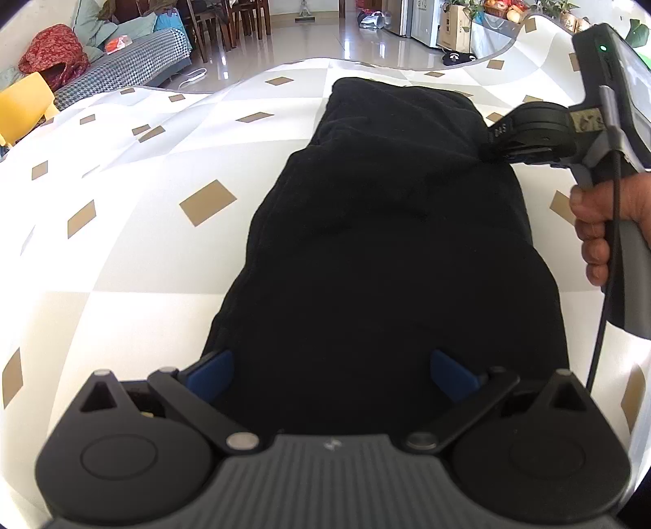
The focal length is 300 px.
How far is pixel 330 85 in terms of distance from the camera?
0.461 meters

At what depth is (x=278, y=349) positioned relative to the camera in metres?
0.143

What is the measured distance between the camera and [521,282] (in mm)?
152

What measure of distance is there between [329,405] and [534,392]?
3.42 inches

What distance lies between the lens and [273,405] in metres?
0.128

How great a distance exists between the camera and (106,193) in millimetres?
272

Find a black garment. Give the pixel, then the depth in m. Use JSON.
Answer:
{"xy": [390, 260], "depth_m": 0.169}

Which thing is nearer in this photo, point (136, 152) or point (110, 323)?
point (110, 323)

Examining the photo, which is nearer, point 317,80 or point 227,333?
point 227,333

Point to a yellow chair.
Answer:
(22,108)

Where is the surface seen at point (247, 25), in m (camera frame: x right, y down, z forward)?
(-0.839, -2.540, 2.135)

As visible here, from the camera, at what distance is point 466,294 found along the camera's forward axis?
0.155 metres

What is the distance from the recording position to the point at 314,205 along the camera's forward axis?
18.3 cm

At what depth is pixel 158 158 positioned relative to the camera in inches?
11.78

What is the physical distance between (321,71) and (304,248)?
0.537 m

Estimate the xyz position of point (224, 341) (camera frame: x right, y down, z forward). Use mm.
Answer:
(-54, 31, 144)

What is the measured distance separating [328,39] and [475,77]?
7.333 feet

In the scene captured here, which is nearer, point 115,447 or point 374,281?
point 115,447

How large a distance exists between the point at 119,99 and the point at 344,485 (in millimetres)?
927
